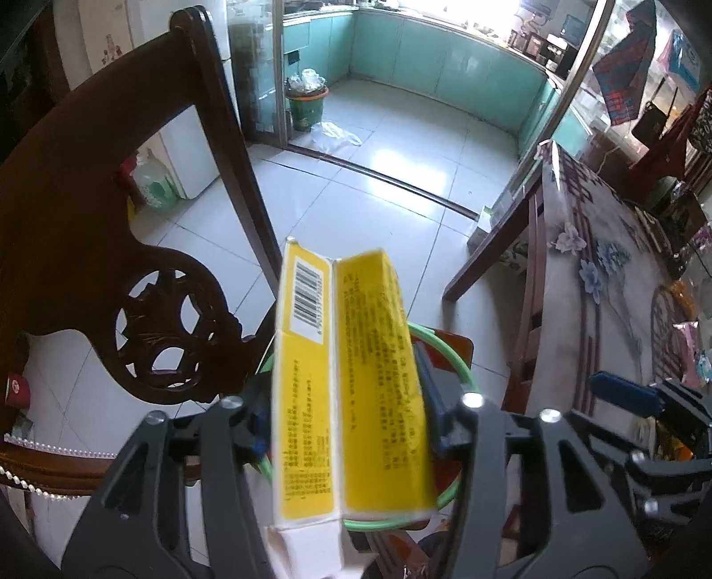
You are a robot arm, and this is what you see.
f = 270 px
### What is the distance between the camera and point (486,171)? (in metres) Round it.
That's 1.55 m.

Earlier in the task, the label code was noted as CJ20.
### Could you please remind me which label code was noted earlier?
The code was CJ20.

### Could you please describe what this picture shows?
A black gripper holds a yellow and white box in a tiled room, with a carved dark wooden chair on the left, a covered table on the right and a kitchen with teal cabinets in the background.

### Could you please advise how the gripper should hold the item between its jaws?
Please grip it gently by its sides so that it doesn't get crushed.

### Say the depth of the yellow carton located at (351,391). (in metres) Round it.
Around 0.09 m.

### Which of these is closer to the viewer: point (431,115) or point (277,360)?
It's point (277,360).

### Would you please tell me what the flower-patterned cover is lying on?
It is lying on the table on the right.

